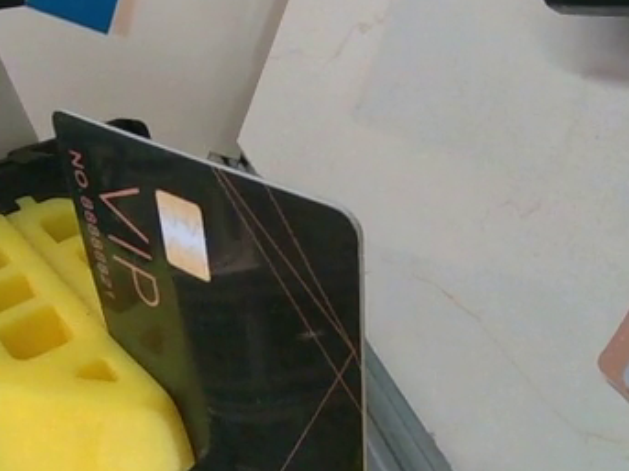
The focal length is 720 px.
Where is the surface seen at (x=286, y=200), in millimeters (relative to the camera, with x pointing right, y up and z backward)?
(-3, 4, -77)

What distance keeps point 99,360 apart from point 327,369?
4.9cm

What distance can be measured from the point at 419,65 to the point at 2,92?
0.899 feet

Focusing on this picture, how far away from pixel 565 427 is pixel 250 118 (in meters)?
0.464

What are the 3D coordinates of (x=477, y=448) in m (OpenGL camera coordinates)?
(0.065, -0.085, -0.282)

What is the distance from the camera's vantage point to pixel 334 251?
7.5 centimetres

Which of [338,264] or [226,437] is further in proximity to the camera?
[226,437]

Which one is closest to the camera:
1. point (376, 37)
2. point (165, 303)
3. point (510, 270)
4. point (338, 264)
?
point (338, 264)

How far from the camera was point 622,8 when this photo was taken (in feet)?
0.741

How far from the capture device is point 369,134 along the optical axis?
43.3cm

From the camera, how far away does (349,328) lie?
7.9cm

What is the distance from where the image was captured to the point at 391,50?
1.423 ft

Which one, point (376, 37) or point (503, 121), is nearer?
point (503, 121)

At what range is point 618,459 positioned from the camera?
221 millimetres

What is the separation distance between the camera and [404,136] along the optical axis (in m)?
0.395

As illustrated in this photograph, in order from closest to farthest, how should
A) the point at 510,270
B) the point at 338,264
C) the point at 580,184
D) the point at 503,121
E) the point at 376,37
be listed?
1. the point at 338,264
2. the point at 580,184
3. the point at 510,270
4. the point at 503,121
5. the point at 376,37

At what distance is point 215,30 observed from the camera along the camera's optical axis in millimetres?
685

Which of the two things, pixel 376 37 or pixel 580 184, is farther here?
pixel 376 37

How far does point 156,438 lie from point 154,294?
0.078ft

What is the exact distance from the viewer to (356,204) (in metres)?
0.427

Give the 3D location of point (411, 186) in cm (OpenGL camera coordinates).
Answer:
(5.1, 2.6, -37.5)

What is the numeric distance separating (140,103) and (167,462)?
61.7 cm

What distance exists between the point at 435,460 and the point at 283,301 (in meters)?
0.244
